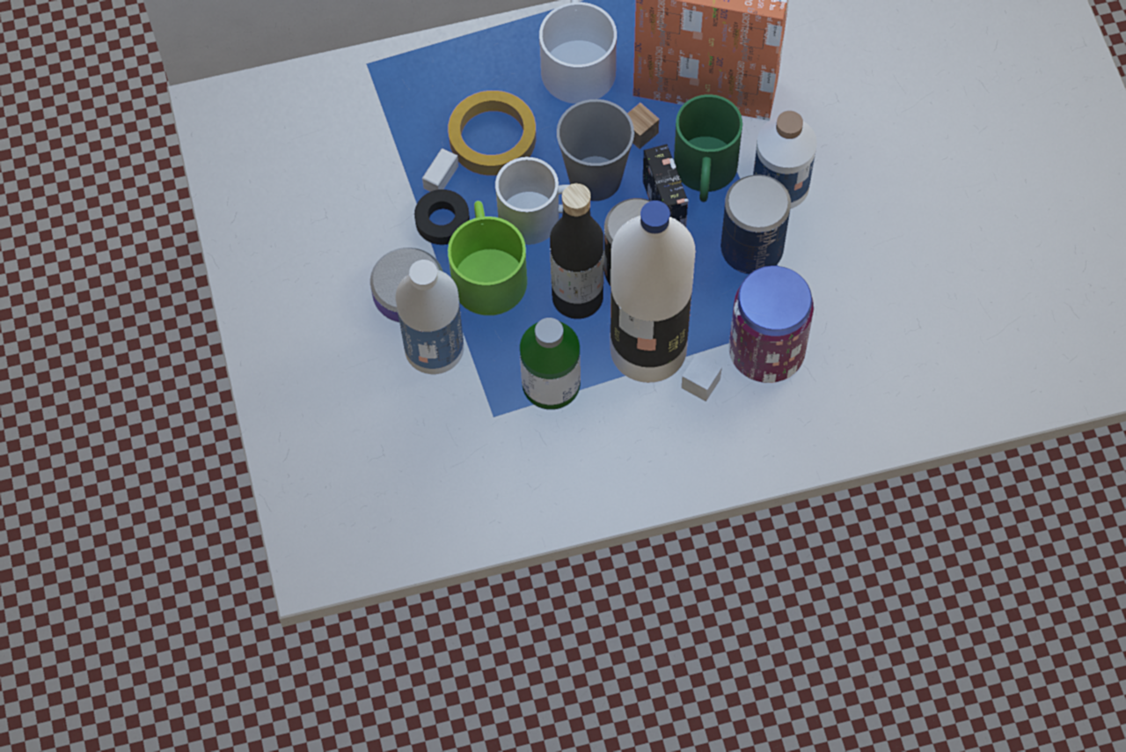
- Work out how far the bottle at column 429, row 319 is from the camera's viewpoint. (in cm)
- It's about 245 cm away.
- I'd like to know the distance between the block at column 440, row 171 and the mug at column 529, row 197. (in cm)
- 11 cm or so.
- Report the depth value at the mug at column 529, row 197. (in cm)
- 266 cm, roughly.
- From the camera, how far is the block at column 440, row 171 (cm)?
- 265 cm, roughly.
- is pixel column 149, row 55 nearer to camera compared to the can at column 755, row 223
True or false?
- false
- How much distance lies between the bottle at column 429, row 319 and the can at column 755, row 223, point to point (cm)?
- It comes to 38 cm.
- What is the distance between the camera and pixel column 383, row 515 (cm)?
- 249 cm or so.
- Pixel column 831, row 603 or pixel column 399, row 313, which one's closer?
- It looks like pixel column 399, row 313 is nearer.
